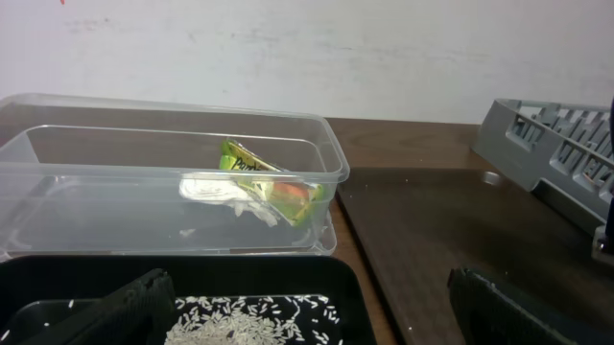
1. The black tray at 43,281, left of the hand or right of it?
left
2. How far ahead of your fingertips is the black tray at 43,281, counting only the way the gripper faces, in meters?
About 0.102m.
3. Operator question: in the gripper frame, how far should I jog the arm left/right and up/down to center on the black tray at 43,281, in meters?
Left 0.200m / down 0.104m.
